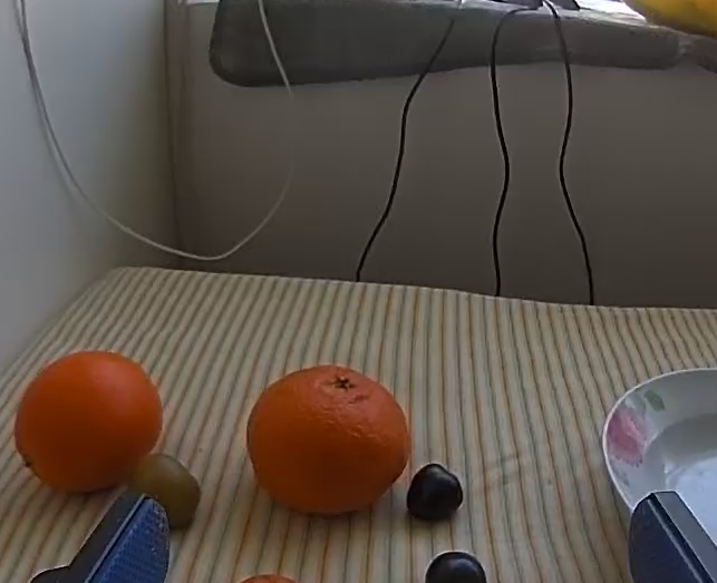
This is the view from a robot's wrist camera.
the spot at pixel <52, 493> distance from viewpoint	30.3 centimetres
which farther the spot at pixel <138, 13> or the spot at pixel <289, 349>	the spot at pixel <138, 13>
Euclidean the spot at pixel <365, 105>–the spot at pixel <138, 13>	21.6 centimetres
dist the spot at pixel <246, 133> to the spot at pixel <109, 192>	15.0 centimetres
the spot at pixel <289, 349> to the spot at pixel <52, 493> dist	17.4 centimetres
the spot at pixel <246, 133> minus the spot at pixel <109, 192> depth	9.2 centimetres
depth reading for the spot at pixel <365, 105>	58.9 centimetres
